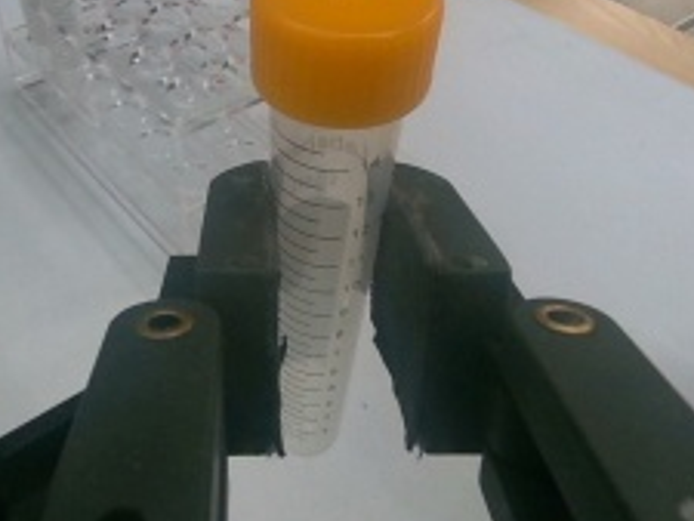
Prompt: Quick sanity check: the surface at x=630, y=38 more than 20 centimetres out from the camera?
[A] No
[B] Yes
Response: B

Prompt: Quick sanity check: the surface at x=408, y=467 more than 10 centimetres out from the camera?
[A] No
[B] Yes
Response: B

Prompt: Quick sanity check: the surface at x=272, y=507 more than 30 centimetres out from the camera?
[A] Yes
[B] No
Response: B

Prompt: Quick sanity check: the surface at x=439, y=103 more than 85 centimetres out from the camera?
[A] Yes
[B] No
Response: B

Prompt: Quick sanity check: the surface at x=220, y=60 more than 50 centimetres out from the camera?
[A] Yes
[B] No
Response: B

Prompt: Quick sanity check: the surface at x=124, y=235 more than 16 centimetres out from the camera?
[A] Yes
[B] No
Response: A

